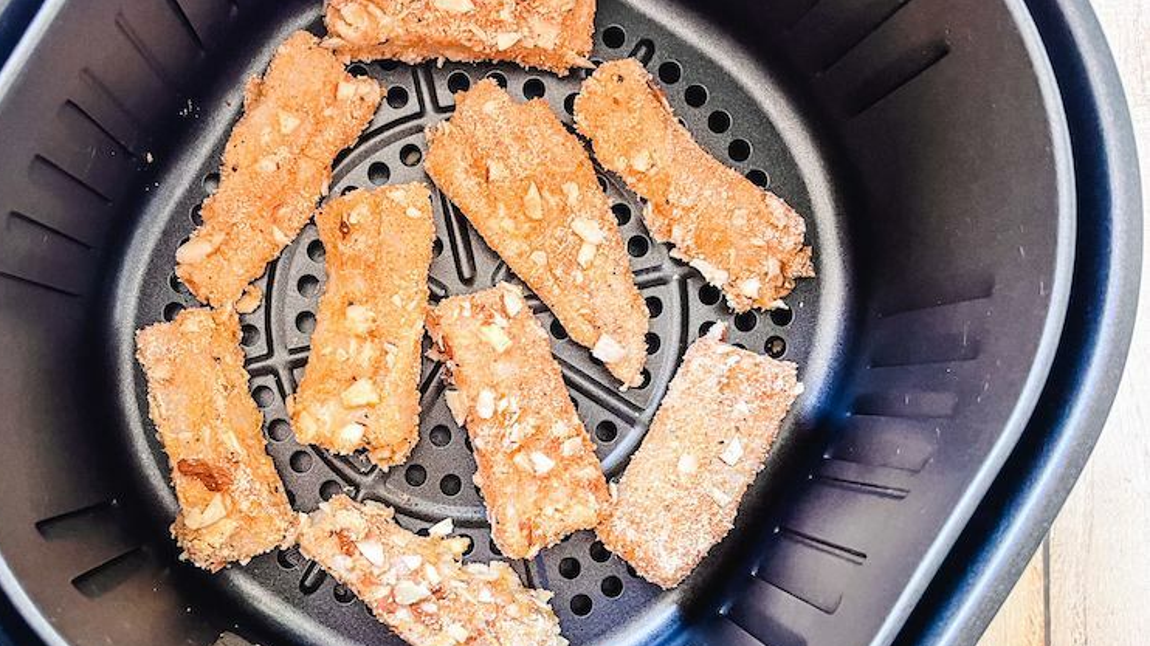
1. Is the rectangular fish stick at [543, 217] less than 300 millimeters from the camera? Yes or no?
no
2. The spot at pixel [967, 180] is how far from the rectangular fish stick at [543, 217]? A rough figure will do. Answer in a sentence.
I get 101 millimeters.
3. I want to know how far the spot at pixel [354, 494] is from the camera. A rough figure will do. Tell me briefly.
Depth: 372 millimeters.
4. between the spot at pixel [1029, 68] and the spot at pixel [650, 606] which is further from camera
Answer in a sentence.
That would be the spot at pixel [650, 606].
5. What's the distance to the spot at pixel [967, 180] from the camera position? A rough figure will do. Tell me briefly.
Roughly 324 millimeters from the viewpoint.
6. What is the distance between the spot at pixel [650, 606] and the spot at pixel [354, 494], measured point to point? A rough figure will do. Tell me briefly.
Estimated: 81 millimeters.
